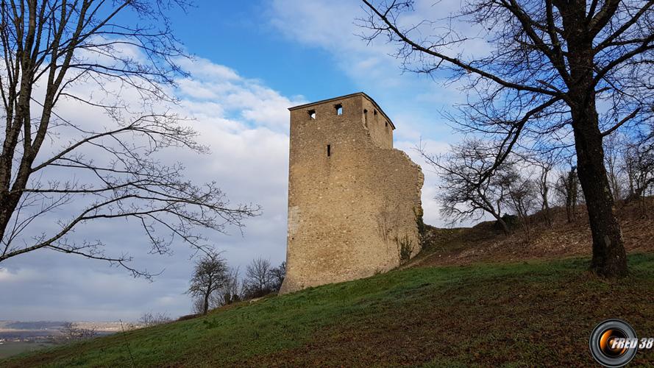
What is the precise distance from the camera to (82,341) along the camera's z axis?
1858cm

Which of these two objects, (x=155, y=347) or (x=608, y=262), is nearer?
(x=608, y=262)

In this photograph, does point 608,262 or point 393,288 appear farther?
point 393,288

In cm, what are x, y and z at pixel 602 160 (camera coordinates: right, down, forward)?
(486, -42, 744)

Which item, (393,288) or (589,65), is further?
(393,288)

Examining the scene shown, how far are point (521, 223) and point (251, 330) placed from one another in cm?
1561

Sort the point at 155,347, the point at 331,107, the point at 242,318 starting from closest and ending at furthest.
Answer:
the point at 155,347 → the point at 242,318 → the point at 331,107

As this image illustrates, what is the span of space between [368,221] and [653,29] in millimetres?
16372

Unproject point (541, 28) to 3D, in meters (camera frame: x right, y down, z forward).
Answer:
(3.68, -2.67, 7.23)

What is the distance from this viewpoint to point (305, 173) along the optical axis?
23.5 metres

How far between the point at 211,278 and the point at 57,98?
2739 cm

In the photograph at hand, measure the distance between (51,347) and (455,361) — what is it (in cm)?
2148

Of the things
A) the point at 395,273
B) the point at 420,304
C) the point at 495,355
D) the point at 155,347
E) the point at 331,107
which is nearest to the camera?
the point at 495,355

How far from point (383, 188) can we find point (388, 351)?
16.0m

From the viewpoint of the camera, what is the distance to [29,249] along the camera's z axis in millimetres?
4746

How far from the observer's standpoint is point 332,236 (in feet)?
72.5

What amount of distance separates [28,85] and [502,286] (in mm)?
8623

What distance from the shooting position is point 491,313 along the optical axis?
6.83 meters

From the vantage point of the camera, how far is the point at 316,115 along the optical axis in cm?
2392

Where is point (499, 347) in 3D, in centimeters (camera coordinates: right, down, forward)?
(211, 199, 513)

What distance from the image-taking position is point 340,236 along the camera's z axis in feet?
72.0

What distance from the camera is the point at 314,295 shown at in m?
15.1

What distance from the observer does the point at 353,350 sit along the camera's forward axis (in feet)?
21.0
